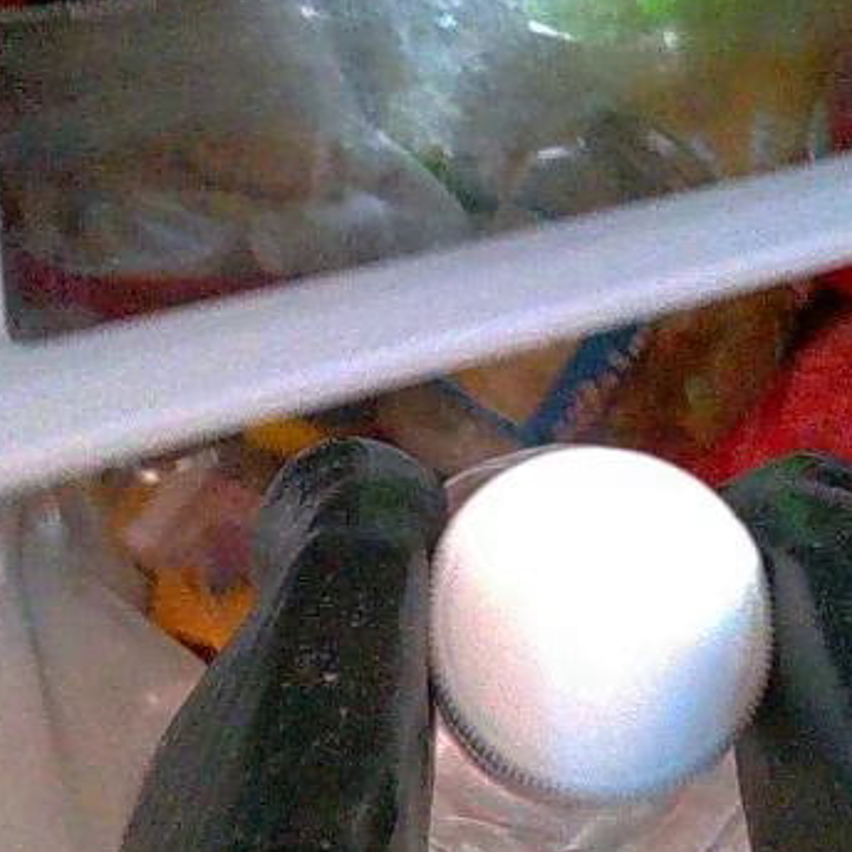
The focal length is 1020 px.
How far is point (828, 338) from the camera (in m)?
0.380
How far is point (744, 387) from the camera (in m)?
0.393
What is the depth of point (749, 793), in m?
0.084
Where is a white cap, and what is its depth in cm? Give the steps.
Pixel: (600, 590)
Opposite edges: (600, 449), (600, 801)
Apparent size = 801 - 449 = 352 px
Physical size ≈ 2.9 cm
Distance from the camera = focal length · physical size / apparent size = 1020 · 2.9 / 352 = 8.4 cm
